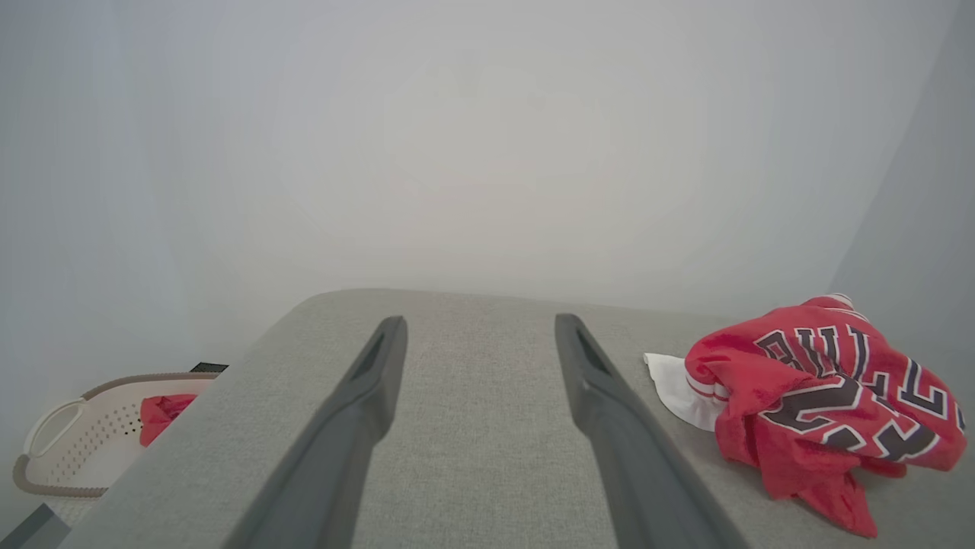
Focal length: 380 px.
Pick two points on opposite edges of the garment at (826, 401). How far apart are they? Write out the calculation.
Actual size ≈ 13.2 cm
Endpoints: (762, 475), (883, 338)
Size in the image = √((883 − 762)² + (475 − 338)²) = 183 px
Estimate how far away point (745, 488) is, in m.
0.27
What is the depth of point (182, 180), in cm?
67.2
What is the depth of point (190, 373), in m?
0.69
